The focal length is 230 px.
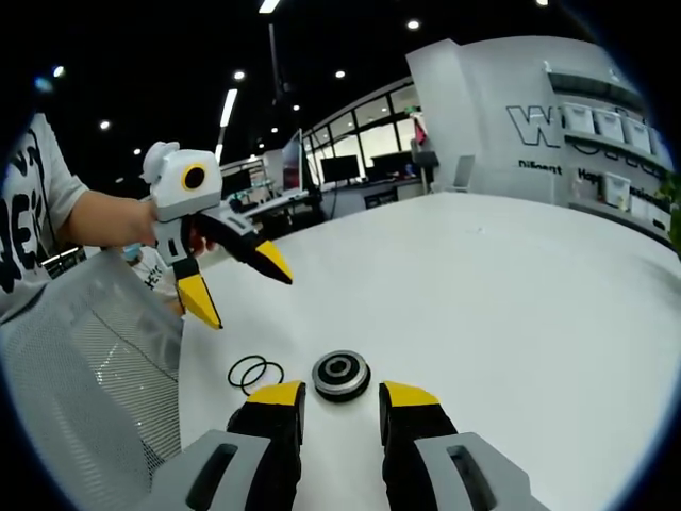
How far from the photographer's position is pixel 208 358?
0.212 meters

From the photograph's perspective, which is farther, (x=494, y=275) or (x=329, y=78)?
(x=329, y=78)

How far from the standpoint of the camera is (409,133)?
2564mm

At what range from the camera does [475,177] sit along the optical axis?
1627 mm

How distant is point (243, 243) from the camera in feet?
0.671

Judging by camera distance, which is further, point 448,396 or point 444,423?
point 448,396

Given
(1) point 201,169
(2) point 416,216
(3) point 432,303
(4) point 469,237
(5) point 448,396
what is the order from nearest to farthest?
1. (5) point 448,396
2. (1) point 201,169
3. (3) point 432,303
4. (4) point 469,237
5. (2) point 416,216

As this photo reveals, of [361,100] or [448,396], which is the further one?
[361,100]

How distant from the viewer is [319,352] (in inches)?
7.97

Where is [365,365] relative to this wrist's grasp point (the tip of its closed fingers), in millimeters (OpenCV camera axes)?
(13, 6, 29)

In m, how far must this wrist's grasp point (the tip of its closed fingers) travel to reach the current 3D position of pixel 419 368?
0.070

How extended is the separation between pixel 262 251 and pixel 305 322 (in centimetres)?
9.6

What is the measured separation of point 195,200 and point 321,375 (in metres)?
0.202

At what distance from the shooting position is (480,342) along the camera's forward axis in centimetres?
16.7

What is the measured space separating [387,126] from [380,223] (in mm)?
3001

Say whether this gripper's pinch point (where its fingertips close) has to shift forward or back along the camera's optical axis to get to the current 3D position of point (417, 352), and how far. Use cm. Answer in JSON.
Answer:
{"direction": "forward", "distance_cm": 5.2}

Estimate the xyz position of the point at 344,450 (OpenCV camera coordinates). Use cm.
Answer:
(0.1, 11.3, 11.1)

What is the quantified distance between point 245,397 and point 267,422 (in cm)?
11.8

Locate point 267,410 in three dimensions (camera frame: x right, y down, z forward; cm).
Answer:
(-3.1, 5.7, 7.7)

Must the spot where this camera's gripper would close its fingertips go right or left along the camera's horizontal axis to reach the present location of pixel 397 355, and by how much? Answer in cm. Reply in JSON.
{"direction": "right", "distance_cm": 4.3}

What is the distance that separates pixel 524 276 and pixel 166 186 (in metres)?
0.428

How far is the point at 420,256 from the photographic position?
358 millimetres

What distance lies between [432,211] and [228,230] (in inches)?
24.28

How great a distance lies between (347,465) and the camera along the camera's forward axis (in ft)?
0.328

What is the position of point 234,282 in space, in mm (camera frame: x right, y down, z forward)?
(-211, 20, 407)

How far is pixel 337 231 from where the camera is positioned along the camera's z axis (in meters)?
0.601

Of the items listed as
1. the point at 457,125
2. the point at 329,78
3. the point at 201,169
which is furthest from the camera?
the point at 329,78
